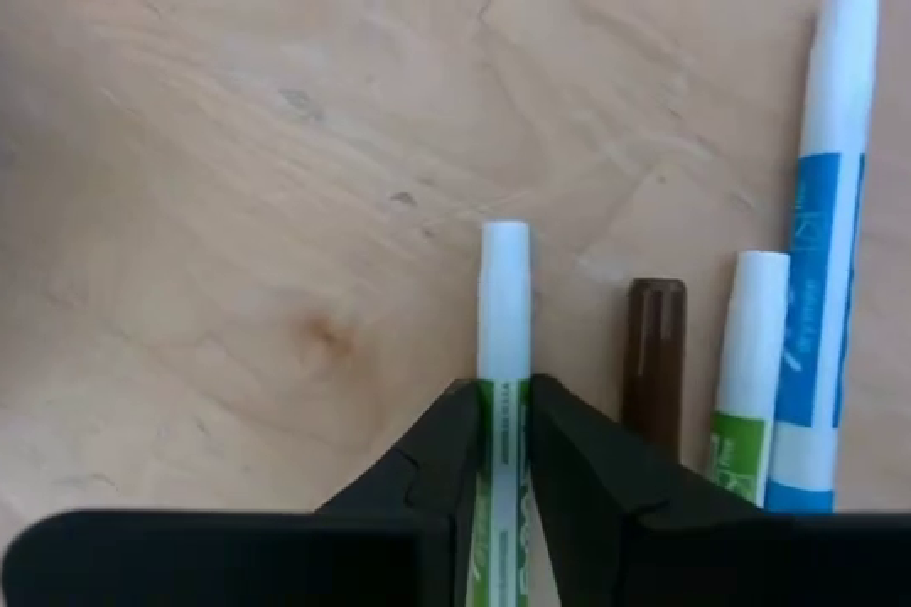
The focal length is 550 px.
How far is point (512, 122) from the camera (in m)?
0.104
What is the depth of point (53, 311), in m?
0.111
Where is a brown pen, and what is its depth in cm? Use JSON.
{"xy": [655, 353], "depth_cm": 10.0}
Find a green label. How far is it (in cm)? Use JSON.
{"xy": [503, 442], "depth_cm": 9.8}
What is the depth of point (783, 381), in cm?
10.0
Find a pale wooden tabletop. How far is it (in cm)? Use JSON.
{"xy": [204, 253], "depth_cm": 10.9}
